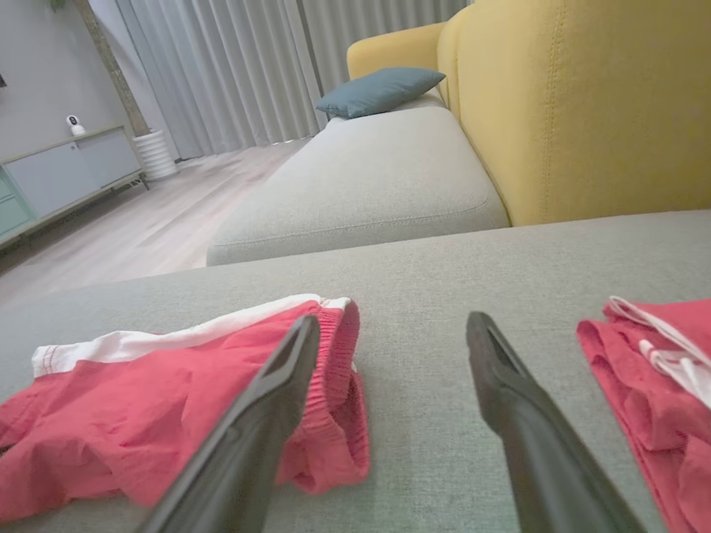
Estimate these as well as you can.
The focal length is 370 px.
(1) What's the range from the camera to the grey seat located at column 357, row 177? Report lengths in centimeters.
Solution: Depth: 74.4 cm.
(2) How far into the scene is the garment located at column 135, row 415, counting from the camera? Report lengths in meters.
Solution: Approximately 0.213 m.
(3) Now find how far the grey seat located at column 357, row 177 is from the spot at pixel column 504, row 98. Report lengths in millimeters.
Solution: Looks like 298 mm.
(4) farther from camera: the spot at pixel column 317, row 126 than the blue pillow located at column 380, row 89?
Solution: Yes.
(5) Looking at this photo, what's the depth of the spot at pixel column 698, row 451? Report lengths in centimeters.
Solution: Its depth is about 13.7 cm.
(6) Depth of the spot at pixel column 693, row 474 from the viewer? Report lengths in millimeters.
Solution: Looks like 134 mm.
